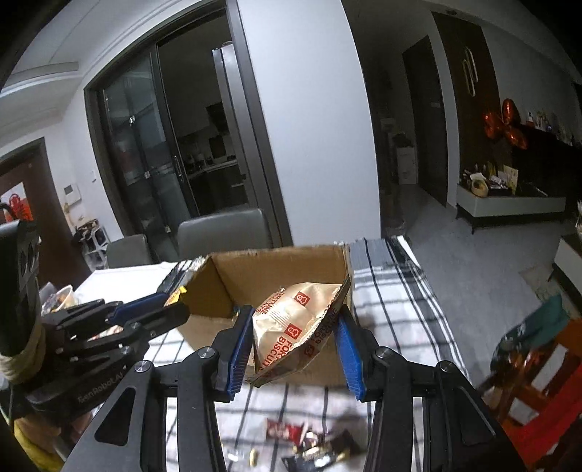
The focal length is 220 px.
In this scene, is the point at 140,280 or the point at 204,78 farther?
the point at 204,78

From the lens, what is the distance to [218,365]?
7.3 centimetres

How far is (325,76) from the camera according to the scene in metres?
0.944

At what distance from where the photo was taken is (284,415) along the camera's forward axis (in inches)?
9.85

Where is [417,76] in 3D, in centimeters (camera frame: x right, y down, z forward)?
(159.5, -226.2, 191.1)

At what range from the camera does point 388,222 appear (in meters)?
1.683

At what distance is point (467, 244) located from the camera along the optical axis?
1570 millimetres

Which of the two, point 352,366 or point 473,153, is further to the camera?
point 473,153

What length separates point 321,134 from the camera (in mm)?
1132

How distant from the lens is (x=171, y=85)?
8.541 feet

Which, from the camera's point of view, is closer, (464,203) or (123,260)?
(123,260)

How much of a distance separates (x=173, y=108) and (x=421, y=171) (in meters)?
4.103

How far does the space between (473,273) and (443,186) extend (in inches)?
55.80

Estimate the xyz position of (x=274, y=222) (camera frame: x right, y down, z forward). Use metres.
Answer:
(-0.139, -0.194, 1.545)

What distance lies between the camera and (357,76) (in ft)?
3.009

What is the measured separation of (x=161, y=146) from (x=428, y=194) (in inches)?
124.42

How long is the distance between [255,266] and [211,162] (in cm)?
375.7

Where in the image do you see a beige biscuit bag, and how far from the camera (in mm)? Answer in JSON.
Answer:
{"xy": [295, 327], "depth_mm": 100}
